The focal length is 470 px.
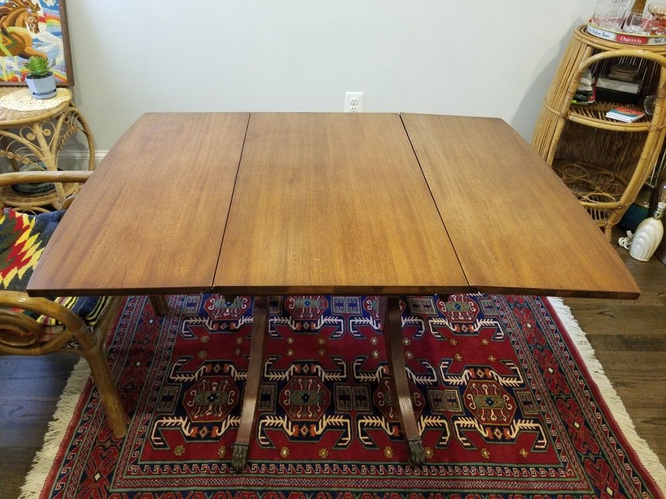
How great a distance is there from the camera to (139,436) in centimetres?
144

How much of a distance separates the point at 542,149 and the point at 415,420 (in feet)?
4.93

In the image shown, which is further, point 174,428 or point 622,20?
point 622,20

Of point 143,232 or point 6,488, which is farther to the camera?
point 6,488

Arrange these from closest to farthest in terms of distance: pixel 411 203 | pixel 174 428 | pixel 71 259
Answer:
1. pixel 71 259
2. pixel 411 203
3. pixel 174 428

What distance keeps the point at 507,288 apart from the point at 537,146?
1.59 m

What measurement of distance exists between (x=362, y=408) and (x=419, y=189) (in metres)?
0.75

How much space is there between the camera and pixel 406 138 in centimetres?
153

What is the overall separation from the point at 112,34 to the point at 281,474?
209 cm

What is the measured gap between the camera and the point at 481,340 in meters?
1.79

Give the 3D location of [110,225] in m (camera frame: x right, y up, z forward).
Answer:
(-0.53, 0.06, 1.10)

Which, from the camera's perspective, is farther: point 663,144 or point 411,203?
point 663,144

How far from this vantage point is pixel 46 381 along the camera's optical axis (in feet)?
5.21

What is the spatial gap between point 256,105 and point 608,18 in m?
1.68

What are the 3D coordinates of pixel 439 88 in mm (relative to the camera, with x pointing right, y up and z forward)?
(556, 841, 2422)

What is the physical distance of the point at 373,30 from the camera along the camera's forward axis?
2258 millimetres

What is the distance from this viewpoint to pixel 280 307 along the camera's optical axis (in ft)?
6.15

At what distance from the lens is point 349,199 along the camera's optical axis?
1212 mm

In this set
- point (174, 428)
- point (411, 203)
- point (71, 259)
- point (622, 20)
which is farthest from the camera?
point (622, 20)

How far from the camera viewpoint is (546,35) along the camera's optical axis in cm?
226

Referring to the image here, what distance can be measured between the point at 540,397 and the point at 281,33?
194 cm

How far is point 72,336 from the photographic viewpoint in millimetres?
1209

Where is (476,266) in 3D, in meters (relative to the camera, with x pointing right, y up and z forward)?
(0.31, -0.04, 1.02)
